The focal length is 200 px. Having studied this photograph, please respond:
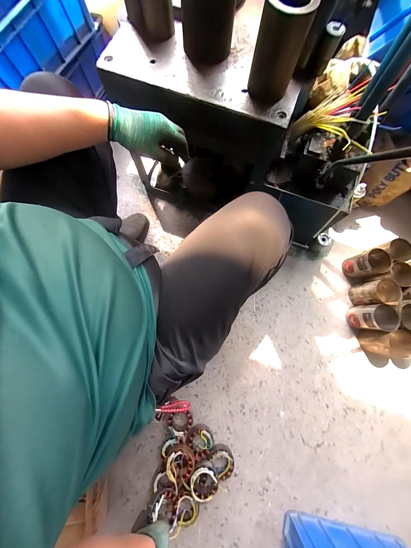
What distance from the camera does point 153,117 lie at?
0.375 m

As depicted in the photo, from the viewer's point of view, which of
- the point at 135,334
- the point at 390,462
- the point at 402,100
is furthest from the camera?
the point at 390,462

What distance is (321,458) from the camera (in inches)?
26.79

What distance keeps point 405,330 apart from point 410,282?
6.64 inches

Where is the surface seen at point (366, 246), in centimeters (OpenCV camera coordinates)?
(69.6, -11.7, 84.4)

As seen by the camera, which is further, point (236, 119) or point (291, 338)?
point (291, 338)

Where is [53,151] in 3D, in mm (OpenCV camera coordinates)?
(-273, -220, 350)

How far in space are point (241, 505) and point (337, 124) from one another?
3.842 feet

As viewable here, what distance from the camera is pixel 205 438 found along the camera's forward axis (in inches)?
25.53

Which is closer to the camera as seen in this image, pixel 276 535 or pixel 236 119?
pixel 236 119

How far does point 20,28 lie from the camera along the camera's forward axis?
50.4cm

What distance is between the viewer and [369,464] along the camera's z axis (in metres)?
0.675

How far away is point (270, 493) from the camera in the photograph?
649 mm

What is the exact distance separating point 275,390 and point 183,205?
2.649 feet

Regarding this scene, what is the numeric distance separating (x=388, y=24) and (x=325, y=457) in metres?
1.280

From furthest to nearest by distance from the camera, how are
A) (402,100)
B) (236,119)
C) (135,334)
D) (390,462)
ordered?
(390,462) > (402,100) > (236,119) > (135,334)

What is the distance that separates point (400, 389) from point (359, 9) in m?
1.236

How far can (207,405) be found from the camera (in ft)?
2.294

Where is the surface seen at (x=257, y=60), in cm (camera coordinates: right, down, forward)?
(10.2, -41.6, 38.0)

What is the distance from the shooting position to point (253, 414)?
696 millimetres

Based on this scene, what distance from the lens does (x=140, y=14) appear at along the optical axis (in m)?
0.508

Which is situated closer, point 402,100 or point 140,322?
point 140,322

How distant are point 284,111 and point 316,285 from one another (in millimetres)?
621
